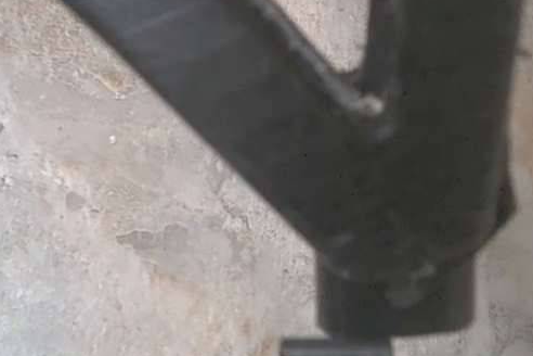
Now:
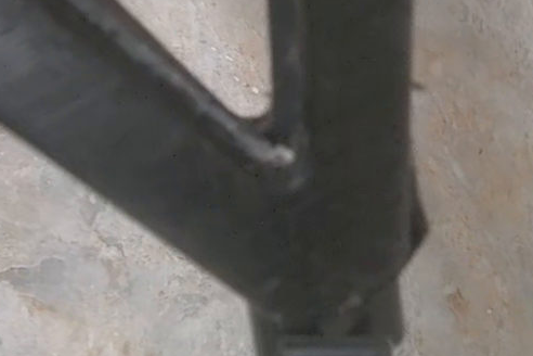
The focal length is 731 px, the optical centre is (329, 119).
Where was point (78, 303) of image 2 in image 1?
[199, 274]
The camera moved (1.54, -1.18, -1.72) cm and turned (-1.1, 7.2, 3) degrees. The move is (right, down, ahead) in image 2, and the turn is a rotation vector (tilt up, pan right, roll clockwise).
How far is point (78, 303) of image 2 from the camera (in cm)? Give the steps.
In image 1: (199, 274)
Lens distortion: small, but non-square pixels can throw off triangulation
Depth by eye ≈ 22.0 cm
